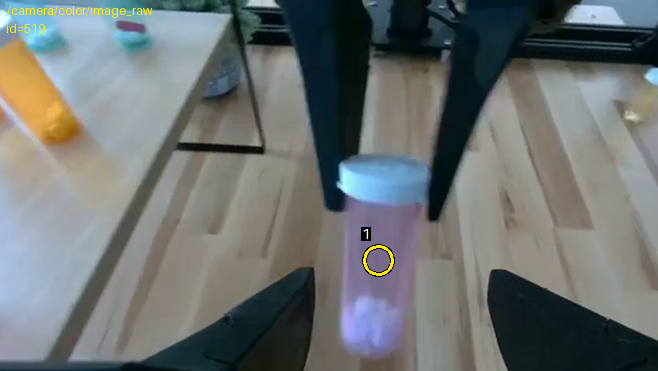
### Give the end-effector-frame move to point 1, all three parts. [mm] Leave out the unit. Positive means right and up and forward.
-9, 3, 11

